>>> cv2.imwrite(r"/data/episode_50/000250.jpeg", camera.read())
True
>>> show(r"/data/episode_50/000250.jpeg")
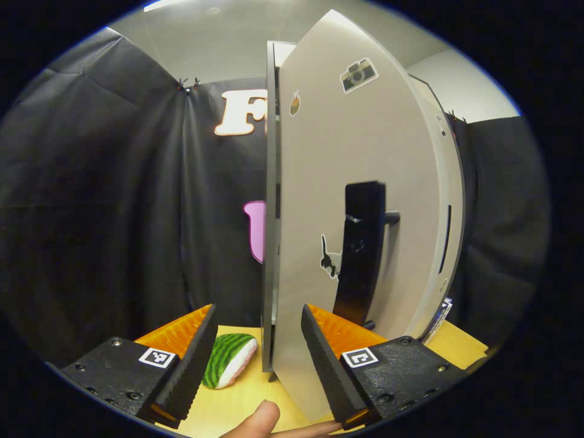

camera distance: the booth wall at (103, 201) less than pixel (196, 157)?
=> Yes.
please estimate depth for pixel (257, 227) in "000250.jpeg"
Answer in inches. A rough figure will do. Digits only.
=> 30
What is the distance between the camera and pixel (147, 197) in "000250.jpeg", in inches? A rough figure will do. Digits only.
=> 22
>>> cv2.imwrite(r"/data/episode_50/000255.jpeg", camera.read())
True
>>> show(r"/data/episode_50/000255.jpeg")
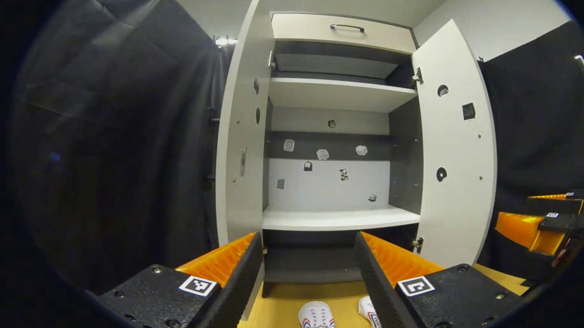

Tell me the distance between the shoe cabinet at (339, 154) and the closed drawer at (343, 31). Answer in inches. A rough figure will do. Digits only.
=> 20
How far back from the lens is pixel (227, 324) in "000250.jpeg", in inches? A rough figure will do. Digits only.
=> 32
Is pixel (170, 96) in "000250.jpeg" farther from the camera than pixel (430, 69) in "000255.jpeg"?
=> Yes.
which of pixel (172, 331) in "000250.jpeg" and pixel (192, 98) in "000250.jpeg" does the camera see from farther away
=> pixel (192, 98) in "000250.jpeg"
